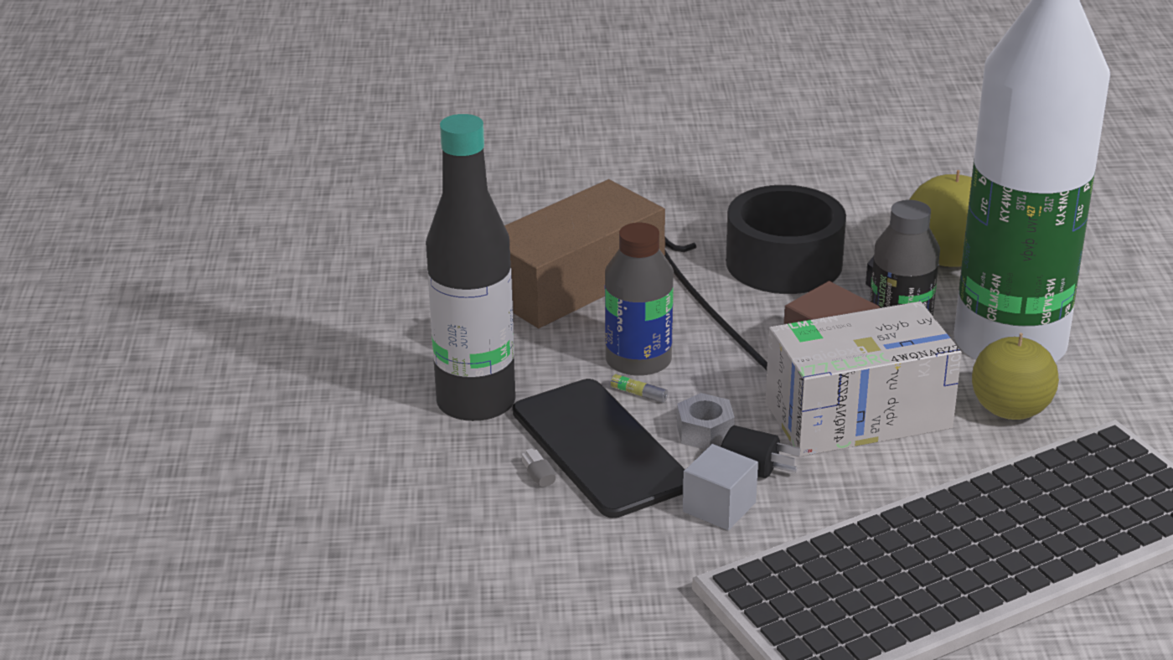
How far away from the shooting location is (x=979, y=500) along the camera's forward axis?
1294mm

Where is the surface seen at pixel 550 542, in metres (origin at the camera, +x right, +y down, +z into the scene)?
(-0.025, 0.144, 1.289)

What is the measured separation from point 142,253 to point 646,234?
46.8 centimetres

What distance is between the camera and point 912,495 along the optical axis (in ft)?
4.354

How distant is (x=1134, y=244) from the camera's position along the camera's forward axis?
1.608 metres

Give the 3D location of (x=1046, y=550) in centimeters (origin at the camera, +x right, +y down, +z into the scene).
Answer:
(30.3, 14.5, 125.0)

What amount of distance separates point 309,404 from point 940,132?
2.263 feet

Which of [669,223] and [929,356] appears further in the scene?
[669,223]

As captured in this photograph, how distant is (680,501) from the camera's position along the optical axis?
1324 millimetres

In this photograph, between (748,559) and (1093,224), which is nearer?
(748,559)

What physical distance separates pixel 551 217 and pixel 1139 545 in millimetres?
541

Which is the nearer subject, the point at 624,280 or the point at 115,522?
the point at 115,522

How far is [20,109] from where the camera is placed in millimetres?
1843

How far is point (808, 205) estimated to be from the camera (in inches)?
62.75

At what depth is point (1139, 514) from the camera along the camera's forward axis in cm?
128.1

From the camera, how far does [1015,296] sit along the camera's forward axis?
4.654 feet

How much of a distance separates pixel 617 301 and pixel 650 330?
35 mm
